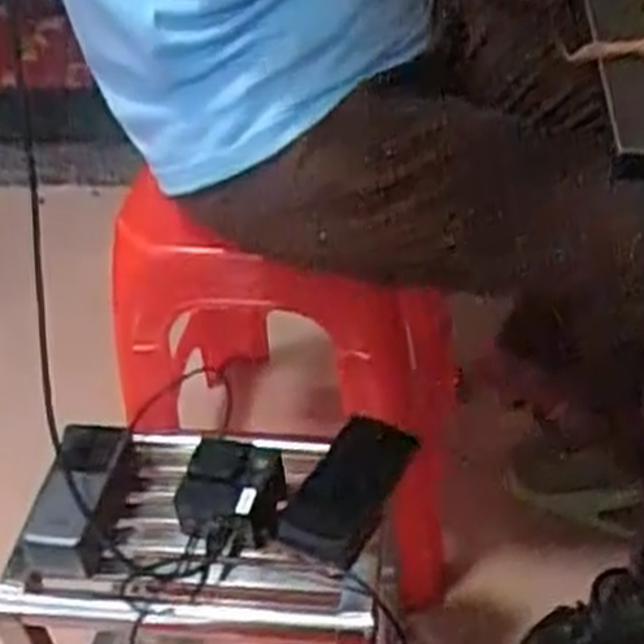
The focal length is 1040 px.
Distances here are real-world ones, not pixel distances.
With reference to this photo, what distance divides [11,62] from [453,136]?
1486 millimetres

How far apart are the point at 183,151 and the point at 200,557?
13.25 inches

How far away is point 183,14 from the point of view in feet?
2.74

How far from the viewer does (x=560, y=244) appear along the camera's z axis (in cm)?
108.5

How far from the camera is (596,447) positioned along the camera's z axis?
127.0 cm

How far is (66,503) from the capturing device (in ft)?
2.85

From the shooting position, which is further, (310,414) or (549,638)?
(310,414)

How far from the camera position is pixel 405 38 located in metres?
0.90

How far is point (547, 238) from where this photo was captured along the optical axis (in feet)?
3.51

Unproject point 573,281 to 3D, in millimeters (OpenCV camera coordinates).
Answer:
(277, -45, 1140)

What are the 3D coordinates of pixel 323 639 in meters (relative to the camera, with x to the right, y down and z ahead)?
(0.001, 0.253, 0.817)

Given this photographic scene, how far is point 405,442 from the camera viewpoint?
90.9 centimetres

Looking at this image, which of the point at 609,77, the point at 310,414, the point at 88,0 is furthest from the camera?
the point at 310,414

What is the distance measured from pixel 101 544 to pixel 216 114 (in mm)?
377

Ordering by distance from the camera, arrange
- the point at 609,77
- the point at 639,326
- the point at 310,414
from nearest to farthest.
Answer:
the point at 609,77
the point at 639,326
the point at 310,414

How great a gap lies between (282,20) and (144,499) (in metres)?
0.42

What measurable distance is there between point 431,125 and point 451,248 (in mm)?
173

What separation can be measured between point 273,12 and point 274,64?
45 mm

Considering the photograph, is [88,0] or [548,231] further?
[548,231]

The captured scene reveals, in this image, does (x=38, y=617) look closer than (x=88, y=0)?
No

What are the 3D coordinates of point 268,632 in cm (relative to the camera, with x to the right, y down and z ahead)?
(-4.4, 25.1, 83.0)

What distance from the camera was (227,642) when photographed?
85.2 cm

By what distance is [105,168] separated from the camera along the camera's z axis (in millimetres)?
1871
